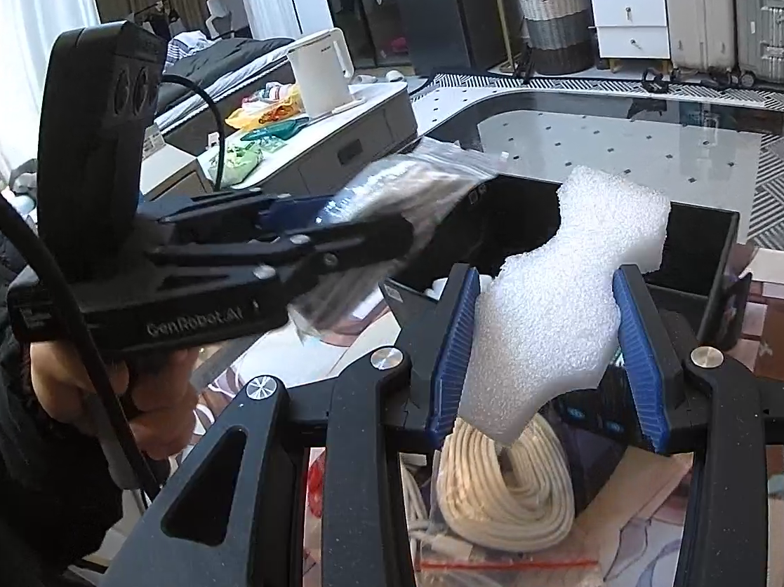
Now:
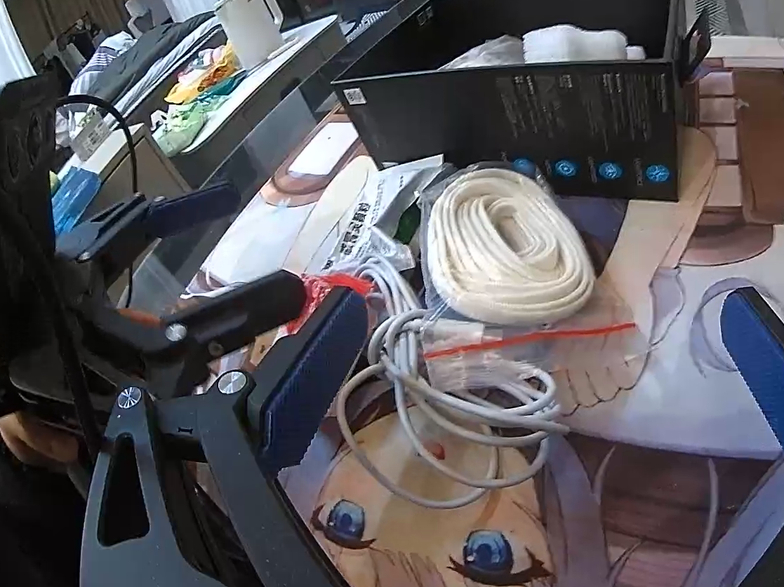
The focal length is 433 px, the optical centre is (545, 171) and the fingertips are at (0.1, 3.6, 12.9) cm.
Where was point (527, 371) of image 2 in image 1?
out of view
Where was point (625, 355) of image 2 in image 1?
[581, 584]
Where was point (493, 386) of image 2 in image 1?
out of view
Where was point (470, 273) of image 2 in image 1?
[469, 502]
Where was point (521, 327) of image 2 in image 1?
[503, 553]
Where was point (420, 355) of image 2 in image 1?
[419, 561]
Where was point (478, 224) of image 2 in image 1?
[485, 459]
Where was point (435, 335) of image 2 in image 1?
[432, 549]
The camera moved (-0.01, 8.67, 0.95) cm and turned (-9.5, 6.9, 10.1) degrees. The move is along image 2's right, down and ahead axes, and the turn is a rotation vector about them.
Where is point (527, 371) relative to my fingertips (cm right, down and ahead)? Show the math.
Same point in image 1: out of view, so can't triangulate
Depth by eye ≈ 12.4 cm
Right of the camera ≈ -0.6 cm
Down from the camera ≈ 6.2 cm
Offset = (right, down, depth) - fingertips = (-0.6, 6.2, 12.4) - (0.1, 3.6, 12.9) = (-0.7, 2.6, -0.5) cm
Would the fingertips close on that exact spot? no
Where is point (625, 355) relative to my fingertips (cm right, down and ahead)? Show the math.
Same point in image 1: (581, 584)
Lens distortion: too large to triangulate
Depth by eye ≈ 14.6 cm
Right of the camera ≈ 2.9 cm
Down from the camera ≈ 6.7 cm
Offset = (right, down, depth) - fingertips = (2.9, 6.7, 14.6) - (0.1, 3.6, 12.9) = (2.8, 3.1, 1.7) cm
Would the fingertips close on that exact spot? no
